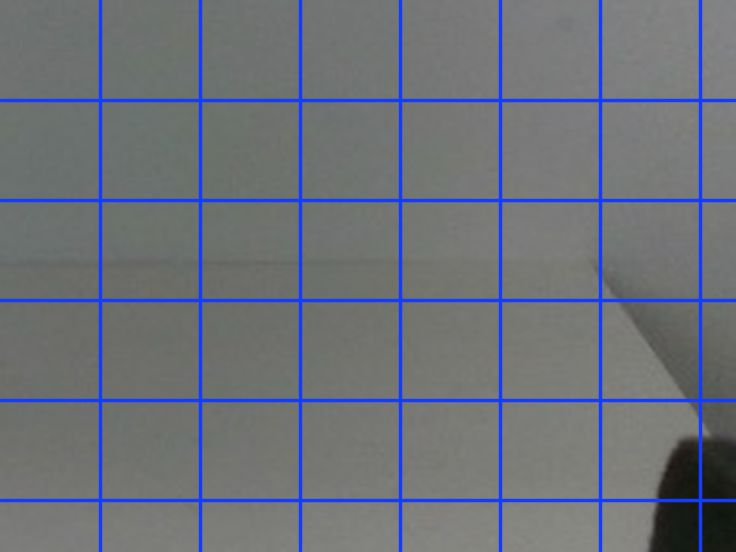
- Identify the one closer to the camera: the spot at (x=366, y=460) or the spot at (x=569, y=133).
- Looks like the spot at (x=366, y=460).
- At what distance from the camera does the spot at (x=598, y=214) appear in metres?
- Close to 0.685 m.
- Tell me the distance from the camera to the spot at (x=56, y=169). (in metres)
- The spot at (x=56, y=169) sits about 0.637 m away.
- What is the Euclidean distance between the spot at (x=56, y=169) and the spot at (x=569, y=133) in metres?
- ~0.227 m
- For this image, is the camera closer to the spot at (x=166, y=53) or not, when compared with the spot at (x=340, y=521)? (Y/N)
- N.
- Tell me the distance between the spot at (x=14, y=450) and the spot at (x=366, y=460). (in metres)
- Just about 0.125 m.
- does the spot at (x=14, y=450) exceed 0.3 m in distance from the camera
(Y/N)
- Y.
